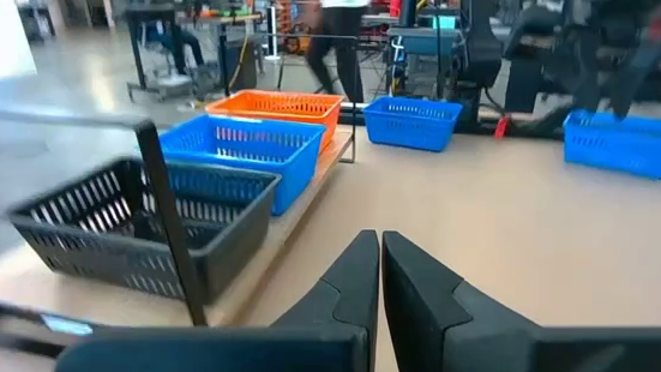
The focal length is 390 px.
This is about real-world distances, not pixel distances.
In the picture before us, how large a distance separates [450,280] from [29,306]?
1.051ft

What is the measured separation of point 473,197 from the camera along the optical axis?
0.454m

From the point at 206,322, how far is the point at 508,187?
0.383m

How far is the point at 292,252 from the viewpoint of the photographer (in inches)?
14.70

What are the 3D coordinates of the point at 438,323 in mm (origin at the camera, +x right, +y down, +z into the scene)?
(17, 21, 60)

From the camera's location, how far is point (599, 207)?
0.426m

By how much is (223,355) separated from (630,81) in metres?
0.453

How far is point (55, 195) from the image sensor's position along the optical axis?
317mm

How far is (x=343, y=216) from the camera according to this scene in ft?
1.395

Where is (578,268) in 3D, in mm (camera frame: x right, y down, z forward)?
(223, 74, 338)

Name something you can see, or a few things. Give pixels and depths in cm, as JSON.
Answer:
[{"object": "table", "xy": [486, 223], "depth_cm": 40.4}]

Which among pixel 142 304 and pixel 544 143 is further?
pixel 544 143

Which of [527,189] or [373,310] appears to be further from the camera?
[527,189]

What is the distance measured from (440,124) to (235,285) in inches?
16.22

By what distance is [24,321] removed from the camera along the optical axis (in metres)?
0.290

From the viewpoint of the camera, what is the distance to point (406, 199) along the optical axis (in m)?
0.453

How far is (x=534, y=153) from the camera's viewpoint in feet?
1.852

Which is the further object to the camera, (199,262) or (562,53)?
(562,53)
